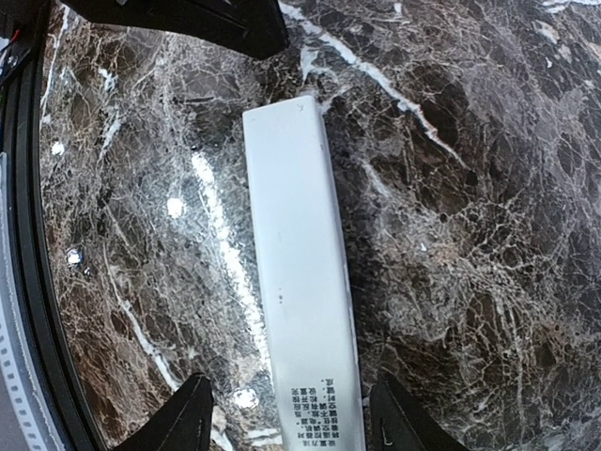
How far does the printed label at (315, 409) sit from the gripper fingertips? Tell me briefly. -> The printed label at (315, 409) is located 0.5 in from the end effector's fingertips.
